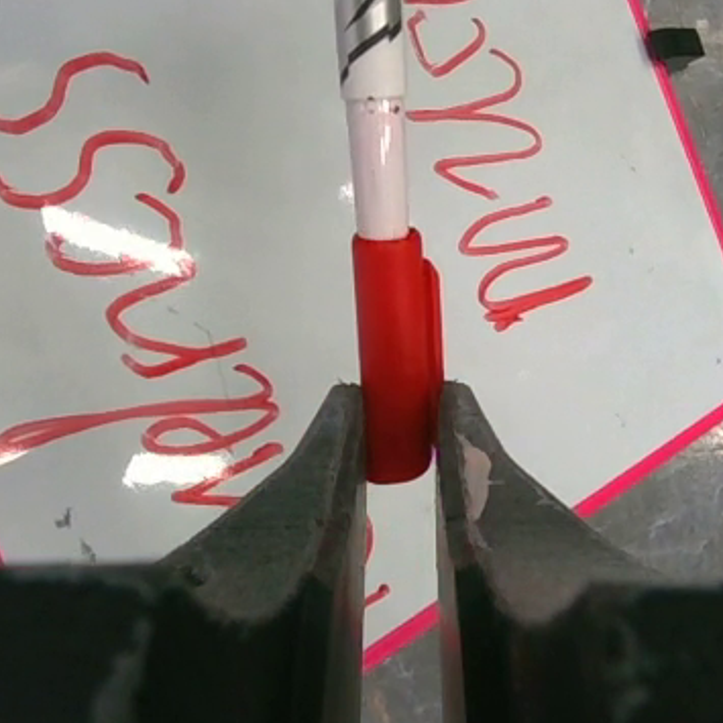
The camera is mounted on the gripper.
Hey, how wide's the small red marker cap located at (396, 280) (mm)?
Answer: Approximately 13 millimeters.
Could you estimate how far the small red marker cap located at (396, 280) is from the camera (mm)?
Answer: Approximately 134 millimeters.
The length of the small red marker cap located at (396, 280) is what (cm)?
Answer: Approximately 3.9 centimeters.
